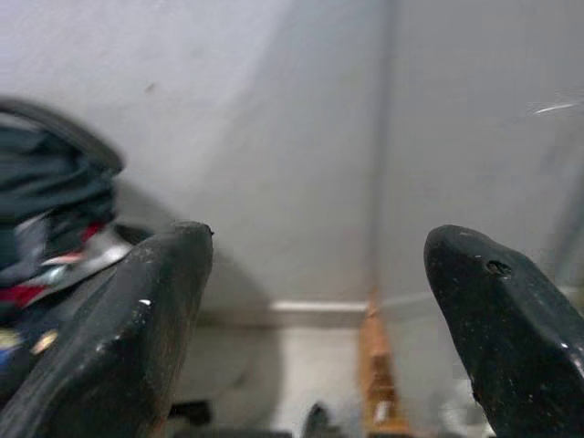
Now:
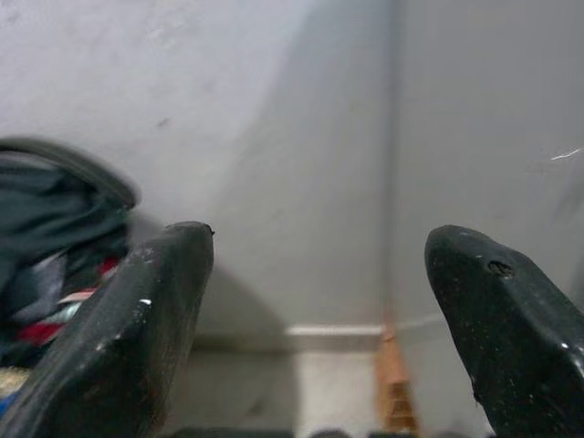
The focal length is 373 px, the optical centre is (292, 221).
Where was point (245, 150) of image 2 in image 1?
[236, 120]
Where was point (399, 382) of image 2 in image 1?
[380, 356]
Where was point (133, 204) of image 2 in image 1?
[120, 170]
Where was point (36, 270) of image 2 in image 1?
[16, 232]
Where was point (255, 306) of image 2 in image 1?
[242, 280]
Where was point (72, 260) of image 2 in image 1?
[55, 223]
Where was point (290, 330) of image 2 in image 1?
[275, 305]
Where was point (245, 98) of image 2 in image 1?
[237, 65]
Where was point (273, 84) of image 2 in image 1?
[266, 52]
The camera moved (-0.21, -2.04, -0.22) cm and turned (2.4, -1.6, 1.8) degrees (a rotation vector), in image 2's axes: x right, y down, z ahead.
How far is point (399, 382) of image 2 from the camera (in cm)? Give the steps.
Same point in image 1: (380, 356)
Lens distortion: small
Without the rotation = (380, 356) rotated by (-2.4, 1.6, -1.8) degrees = (397, 372)
Parallax in y = 372 - 382 = -10 px
Pixels from centre = 372 - 221 = 151 px
Depth = (focal length * move down - pixels from centre * move ahead) / parallax = (373 * (-2.04) - 151 * (-0.22)) / (-10) = (-760.92 - (-33.22)) / (-10) = -727.7 / (-10) = 72.8 cm
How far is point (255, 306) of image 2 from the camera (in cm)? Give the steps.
Same point in image 1: (242, 280)
Lens distortion: small
Without the rotation = (242, 280) rotated by (-2.4, 1.6, -1.8) degrees = (254, 297)
Parallax in y = 297 - 306 = -9 px, too small to triangulate
Estimated depth ~ 89.5 cm
